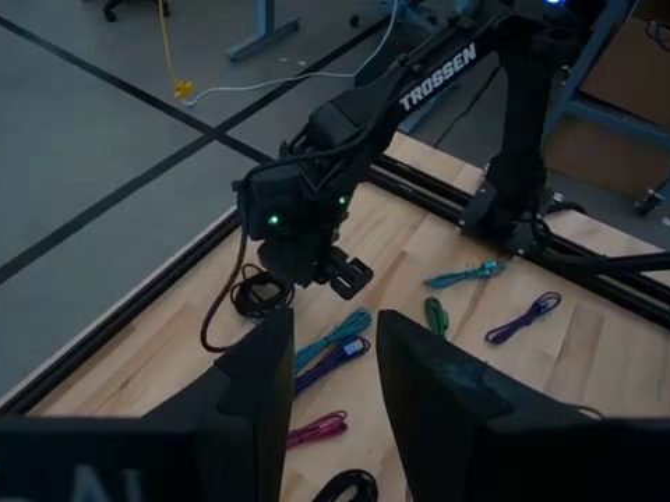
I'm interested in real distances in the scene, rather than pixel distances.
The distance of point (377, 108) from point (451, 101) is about 261.1 cm.
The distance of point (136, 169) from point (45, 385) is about 174.5 cm.
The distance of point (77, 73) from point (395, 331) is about 308.7 cm.
